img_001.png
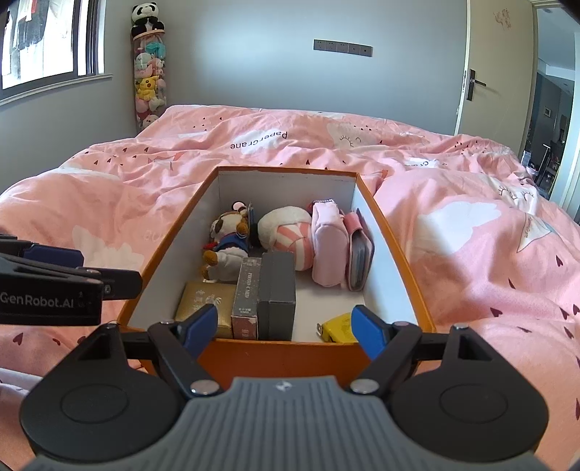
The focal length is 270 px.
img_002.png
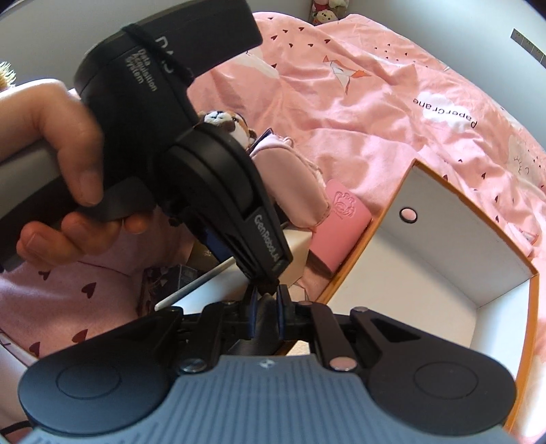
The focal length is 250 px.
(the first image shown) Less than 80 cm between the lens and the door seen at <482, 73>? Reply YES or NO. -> NO
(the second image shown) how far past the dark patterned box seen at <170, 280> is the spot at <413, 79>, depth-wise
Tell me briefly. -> Approximately 27.3 cm.
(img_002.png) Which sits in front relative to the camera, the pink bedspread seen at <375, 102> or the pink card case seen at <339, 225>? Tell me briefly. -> The pink card case is nearer.
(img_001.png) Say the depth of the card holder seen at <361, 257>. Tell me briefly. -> The camera is 31.2 cm from the card holder seen at <361, 257>.
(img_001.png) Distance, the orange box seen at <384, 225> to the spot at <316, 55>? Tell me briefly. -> roughly 191.8 cm
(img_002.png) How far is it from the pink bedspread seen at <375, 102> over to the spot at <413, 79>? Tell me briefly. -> Roughly 24.4 cm.
